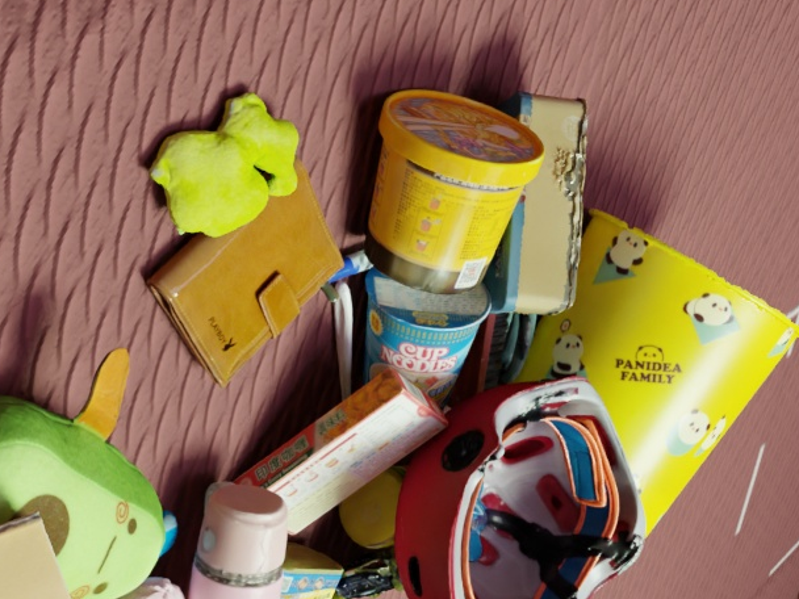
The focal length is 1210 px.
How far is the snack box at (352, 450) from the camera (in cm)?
91.4
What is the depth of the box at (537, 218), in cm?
93.9
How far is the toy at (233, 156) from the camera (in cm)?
74.5
